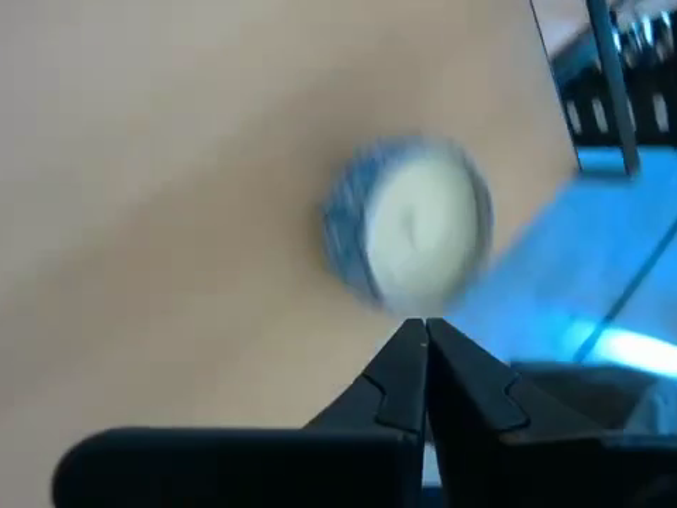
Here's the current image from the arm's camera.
Between the spot at pixel 174,270 and the spot at pixel 543,48, the one lying at greater depth is the spot at pixel 543,48.
The z-distance from the camera to the spot at pixel 397,157 is 6 inches.
The spot at pixel 502,170 lies at a distance from the spot at pixel 322,325 of about 5 inches.
From the camera's viewpoint, the farther of the spot at pixel 196,301 and the spot at pixel 502,170 is the spot at pixel 502,170.
The spot at pixel 257,208 is at a depth of 6 inches.
From where the picture was taken, the spot at pixel 322,325 is about 7 inches away.
distance from the spot at pixel 196,301 to the spot at pixel 397,157 is roughly 3 inches
